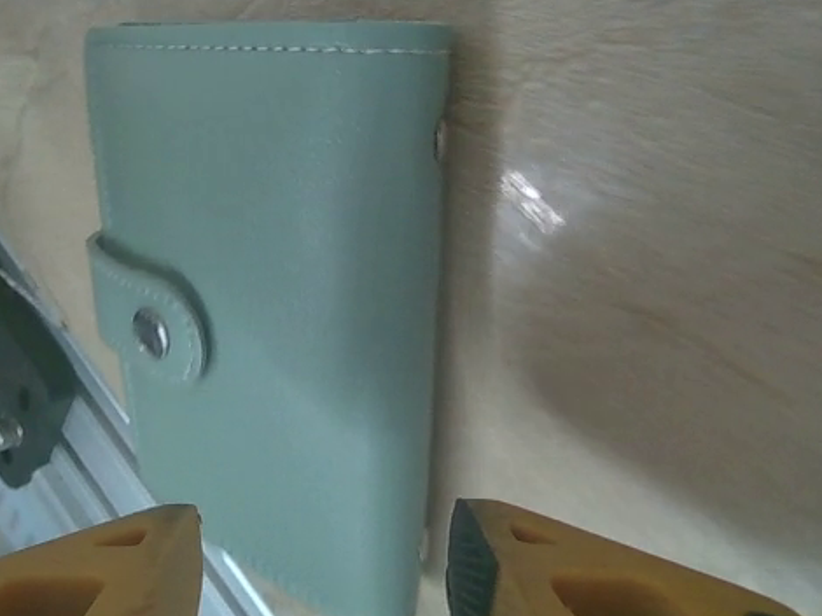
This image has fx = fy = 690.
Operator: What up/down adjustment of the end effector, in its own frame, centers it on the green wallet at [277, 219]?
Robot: up 1.3in
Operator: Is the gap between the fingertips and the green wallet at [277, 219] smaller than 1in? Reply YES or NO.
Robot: NO
